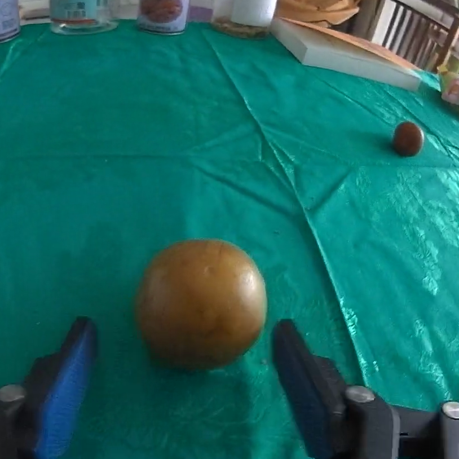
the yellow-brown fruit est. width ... 43 millimetres
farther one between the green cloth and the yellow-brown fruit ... the green cloth
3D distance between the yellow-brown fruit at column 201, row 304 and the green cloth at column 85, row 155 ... 141 millimetres
